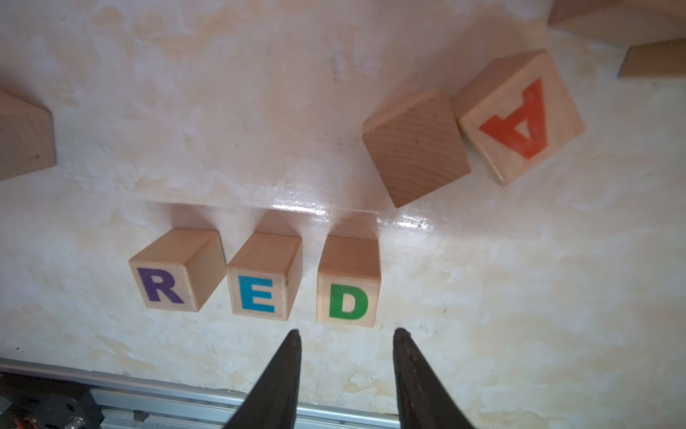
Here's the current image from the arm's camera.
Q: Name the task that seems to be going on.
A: Spelling a word with letter blocks
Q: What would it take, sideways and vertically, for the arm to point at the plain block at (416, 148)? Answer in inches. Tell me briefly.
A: The move is 1 inch right and 3 inches up.
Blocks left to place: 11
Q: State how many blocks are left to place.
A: 11 blocks
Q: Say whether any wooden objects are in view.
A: Yes, there are wooden objects in view.
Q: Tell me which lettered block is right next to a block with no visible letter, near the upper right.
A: The block with the red A
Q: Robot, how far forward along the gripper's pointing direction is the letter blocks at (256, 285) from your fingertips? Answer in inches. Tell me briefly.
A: Close to 1 inch.
